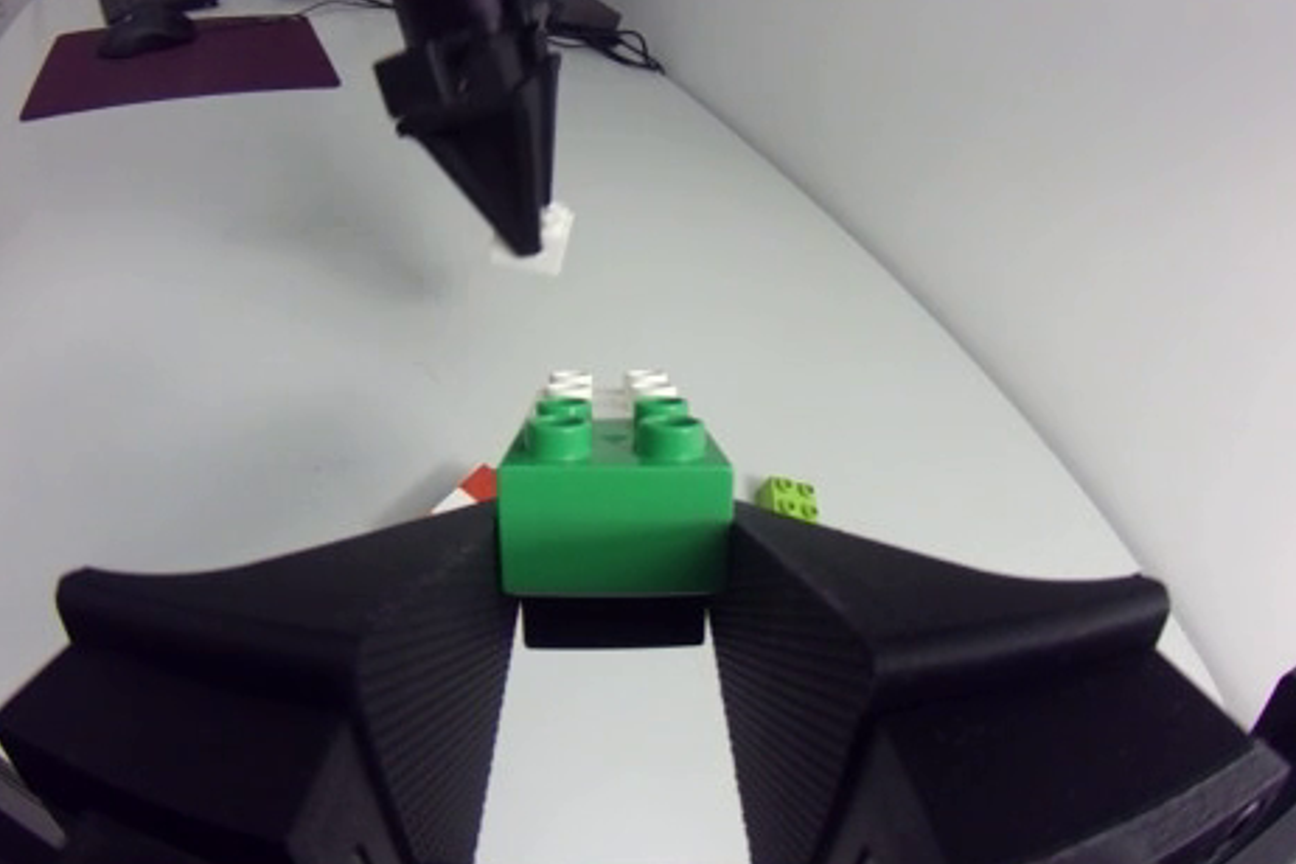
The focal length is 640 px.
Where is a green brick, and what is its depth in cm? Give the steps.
Location: (621, 483)
Opposite edges: (500, 497), (730, 497)
Size in the image = 730 − 500 = 230 px
Actual size ≈ 3.1 cm
Depth = focal length × actual size ÷ size in the image = 640 × 3.1 ÷ 230 = 8.6 cm
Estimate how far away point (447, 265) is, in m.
0.431
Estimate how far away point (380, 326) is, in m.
0.367
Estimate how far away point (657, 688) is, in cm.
26.4
